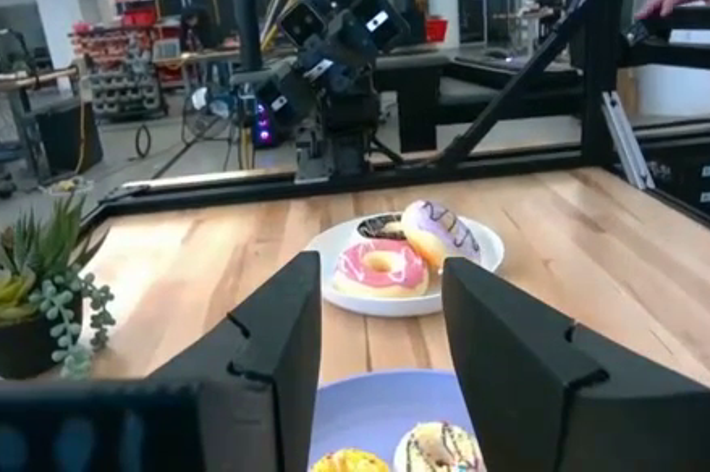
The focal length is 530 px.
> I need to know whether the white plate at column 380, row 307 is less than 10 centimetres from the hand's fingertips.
no
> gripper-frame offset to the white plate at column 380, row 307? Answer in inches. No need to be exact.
In the end effector's own frame, reaching the white plate at column 380, row 307 takes a move of 1 inch right, 6 inches down and 9 inches forward.
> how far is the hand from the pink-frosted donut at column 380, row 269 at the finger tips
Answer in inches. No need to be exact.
12 inches away.
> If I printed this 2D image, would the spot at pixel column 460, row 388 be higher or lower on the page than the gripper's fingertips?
The spot at pixel column 460, row 388 is lower in the 2D image.
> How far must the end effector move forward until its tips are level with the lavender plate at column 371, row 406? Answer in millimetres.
It's 131 millimetres.
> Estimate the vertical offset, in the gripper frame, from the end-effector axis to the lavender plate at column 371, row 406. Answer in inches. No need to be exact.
The up/down move of the end effector in its own frame that lines it up with the lavender plate at column 371, row 406 is 6 inches down.
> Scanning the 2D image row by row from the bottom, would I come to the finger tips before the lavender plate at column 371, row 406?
No.
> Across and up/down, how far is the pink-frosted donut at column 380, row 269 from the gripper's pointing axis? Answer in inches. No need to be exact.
The gripper should go 1 inch to the right and 6 inches down.
